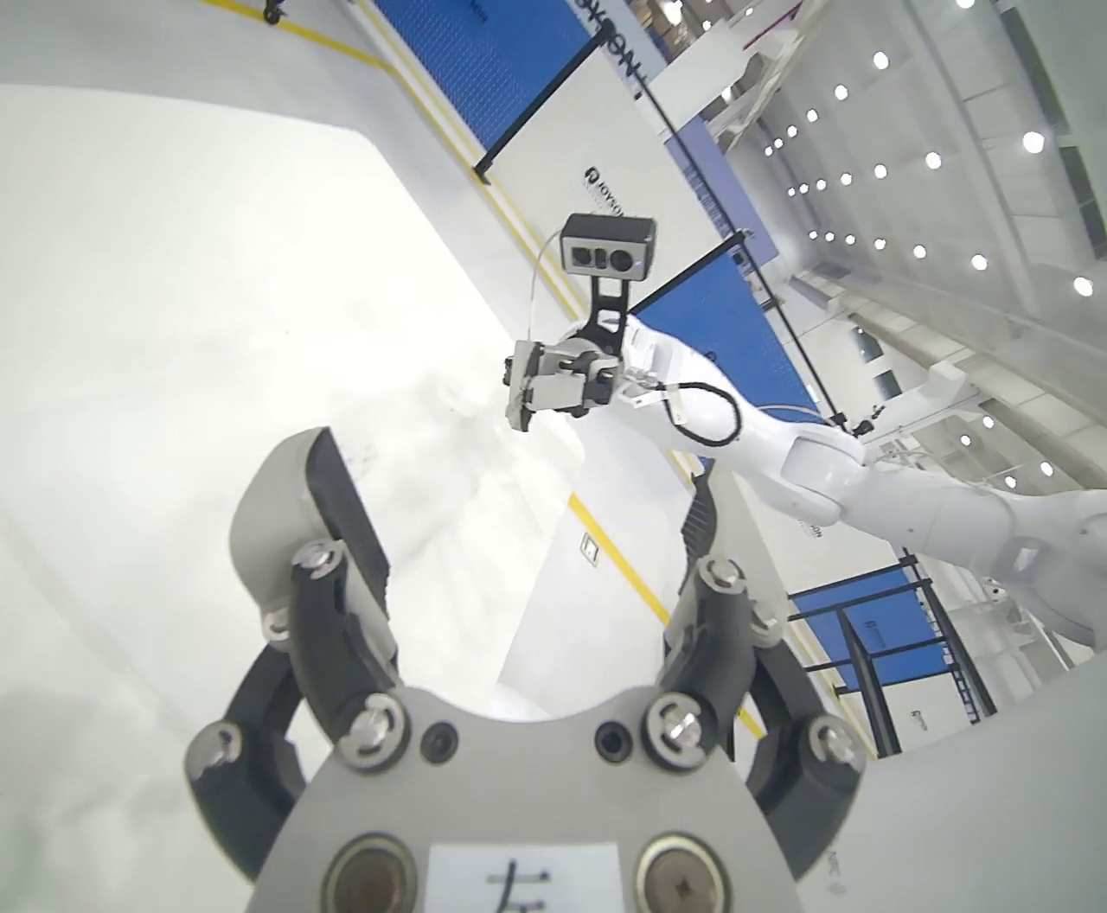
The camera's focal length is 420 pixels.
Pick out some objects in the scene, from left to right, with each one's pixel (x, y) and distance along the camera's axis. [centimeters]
blue partition panel: [490, 59], 235.3 cm
blue partition panel: [715, 310], 261.6 cm
blue partition panel: [886, 622], 293.9 cm

